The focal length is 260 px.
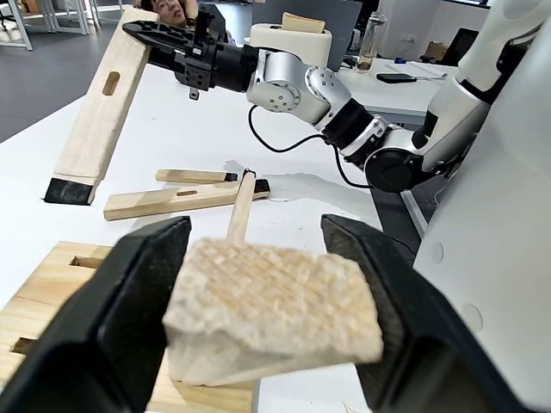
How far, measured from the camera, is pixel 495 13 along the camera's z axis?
26.1cm

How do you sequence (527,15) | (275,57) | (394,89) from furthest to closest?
1. (394,89)
2. (275,57)
3. (527,15)

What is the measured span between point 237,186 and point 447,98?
29.9 cm

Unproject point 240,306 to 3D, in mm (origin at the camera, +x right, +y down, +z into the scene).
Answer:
(-8, 22, 63)

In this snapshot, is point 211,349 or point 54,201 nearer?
point 211,349

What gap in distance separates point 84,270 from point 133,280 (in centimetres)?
24.3

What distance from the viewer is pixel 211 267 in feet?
0.230

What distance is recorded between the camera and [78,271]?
0.251 metres

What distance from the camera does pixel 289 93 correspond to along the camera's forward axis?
32.7 cm

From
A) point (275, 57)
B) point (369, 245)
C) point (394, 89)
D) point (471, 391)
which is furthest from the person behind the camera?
point (394, 89)

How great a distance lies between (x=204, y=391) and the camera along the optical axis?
0.182 meters

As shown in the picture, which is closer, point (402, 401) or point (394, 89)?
point (402, 401)

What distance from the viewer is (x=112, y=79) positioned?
27.2cm

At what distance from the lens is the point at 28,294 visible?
0.225 metres

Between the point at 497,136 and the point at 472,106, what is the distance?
8.8 centimetres

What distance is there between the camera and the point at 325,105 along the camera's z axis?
1.129ft

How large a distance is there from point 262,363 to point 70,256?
281 mm

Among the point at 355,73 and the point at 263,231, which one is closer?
the point at 263,231

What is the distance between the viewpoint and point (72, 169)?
9.64 inches

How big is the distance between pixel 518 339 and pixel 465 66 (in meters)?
0.289

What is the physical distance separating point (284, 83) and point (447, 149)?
23.1 centimetres

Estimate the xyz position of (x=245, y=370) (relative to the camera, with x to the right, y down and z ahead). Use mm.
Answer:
(-7, 40, 69)

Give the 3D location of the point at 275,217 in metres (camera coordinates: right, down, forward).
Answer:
(0.004, 0.000, 0.391)
